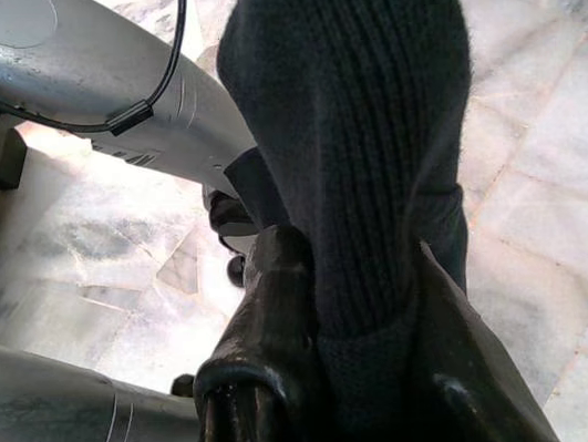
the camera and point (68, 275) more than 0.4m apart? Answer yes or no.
Yes.
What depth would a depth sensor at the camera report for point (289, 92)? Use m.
0.070
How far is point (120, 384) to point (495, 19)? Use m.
1.082
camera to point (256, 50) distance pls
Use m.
0.070
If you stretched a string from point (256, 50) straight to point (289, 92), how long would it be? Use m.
0.008
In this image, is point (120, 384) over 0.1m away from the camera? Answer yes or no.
Yes.
